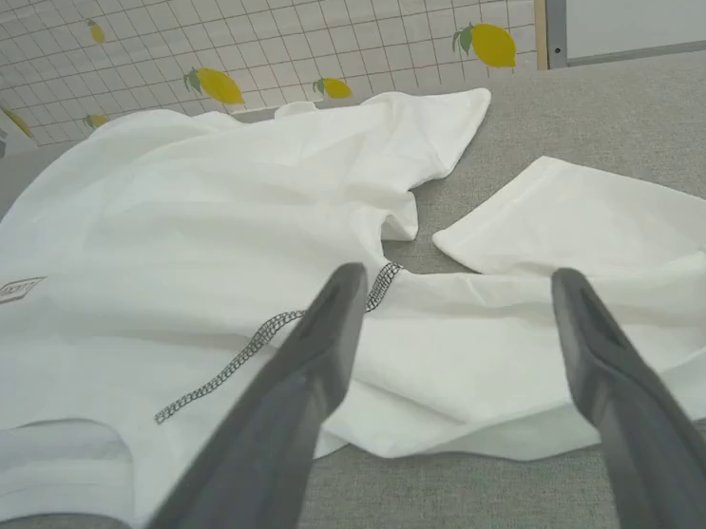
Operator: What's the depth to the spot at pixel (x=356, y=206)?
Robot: 27.4 cm
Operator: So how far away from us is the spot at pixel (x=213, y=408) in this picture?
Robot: 24.8 cm
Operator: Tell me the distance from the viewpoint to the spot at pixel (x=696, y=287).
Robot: 17.3 cm
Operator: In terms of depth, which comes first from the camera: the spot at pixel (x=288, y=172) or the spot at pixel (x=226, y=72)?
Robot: the spot at pixel (x=288, y=172)
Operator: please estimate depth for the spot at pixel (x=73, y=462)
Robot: 26.0 cm
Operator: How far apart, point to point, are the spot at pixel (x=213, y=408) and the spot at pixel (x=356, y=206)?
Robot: 12.7 cm
